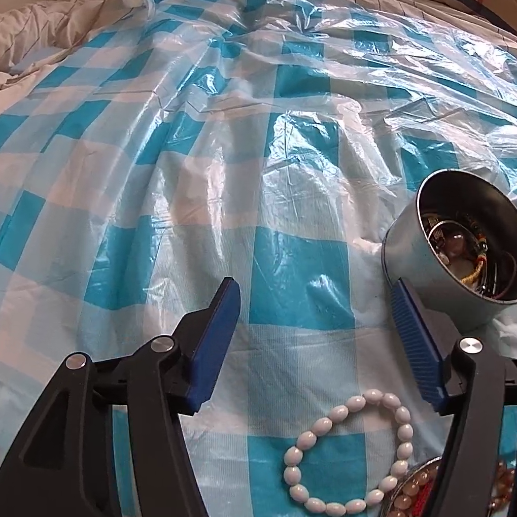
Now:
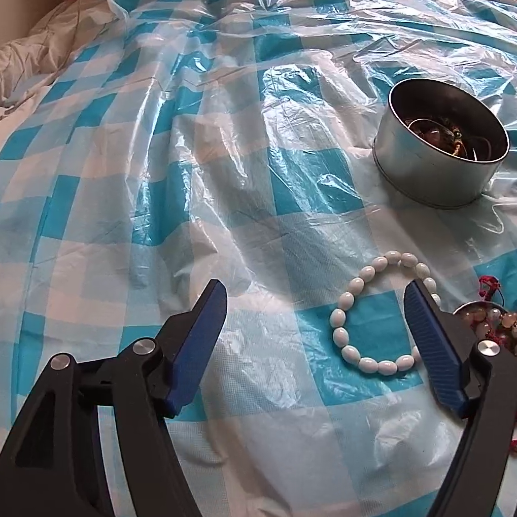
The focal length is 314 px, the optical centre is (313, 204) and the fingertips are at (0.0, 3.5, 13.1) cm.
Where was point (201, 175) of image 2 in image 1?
[173, 242]
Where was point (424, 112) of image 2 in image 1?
[451, 205]
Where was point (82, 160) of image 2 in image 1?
[52, 180]
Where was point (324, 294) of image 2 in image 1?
[284, 426]
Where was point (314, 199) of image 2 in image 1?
[298, 309]
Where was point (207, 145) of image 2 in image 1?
[188, 203]
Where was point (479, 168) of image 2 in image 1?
[498, 305]
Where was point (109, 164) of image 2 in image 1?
[78, 193]
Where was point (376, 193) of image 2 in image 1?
[374, 307]
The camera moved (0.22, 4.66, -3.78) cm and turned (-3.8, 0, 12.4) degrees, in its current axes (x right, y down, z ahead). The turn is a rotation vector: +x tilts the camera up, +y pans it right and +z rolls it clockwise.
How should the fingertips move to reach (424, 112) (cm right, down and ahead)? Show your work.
Same point in image 1: (451, 205)
Lens distortion: too large to triangulate
Depth: about 24.4 cm
Right of the camera: about 9.4 cm
Down from the camera: about -7.7 cm
From the fingertips = (right, down, depth) - fingertips = (9.4, -7.7, 24.4) - (0.0, 3.5, 13.1) = (9.4, -11.2, 11.3) cm
Between the fingers? no
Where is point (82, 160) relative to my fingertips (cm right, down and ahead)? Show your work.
Same point in image 1: (52, 180)
Lens distortion: too large to triangulate
Depth: about 20.0 cm
Right of the camera: about -18.5 cm
Down from the camera: about -3.5 cm
From the fingertips = (right, down, depth) - fingertips = (-18.5, -3.5, 20.0) - (0.0, 3.5, 13.1) = (-18.5, -7.0, 6.9) cm
Between the fingers? no
